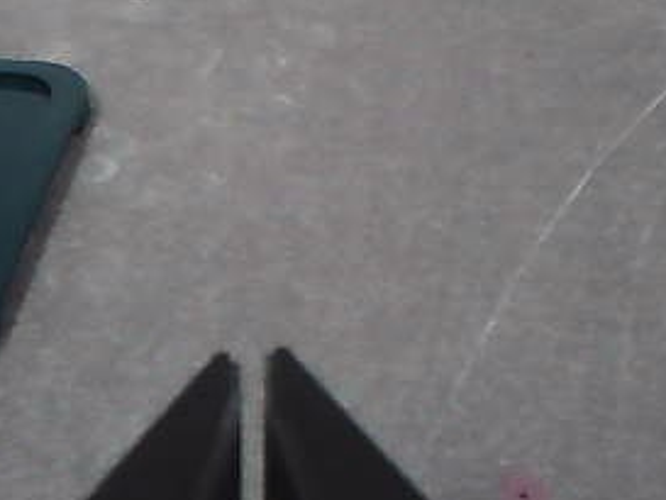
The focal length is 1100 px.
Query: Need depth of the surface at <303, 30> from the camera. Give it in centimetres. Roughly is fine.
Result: 44cm.
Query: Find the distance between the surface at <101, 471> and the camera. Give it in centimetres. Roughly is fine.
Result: 26cm.
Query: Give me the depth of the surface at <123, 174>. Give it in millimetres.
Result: 356mm.
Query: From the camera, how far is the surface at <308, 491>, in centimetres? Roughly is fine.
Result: 9cm.
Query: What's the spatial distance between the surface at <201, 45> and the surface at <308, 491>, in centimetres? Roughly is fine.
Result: 35cm.
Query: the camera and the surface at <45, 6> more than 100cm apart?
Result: Nope.
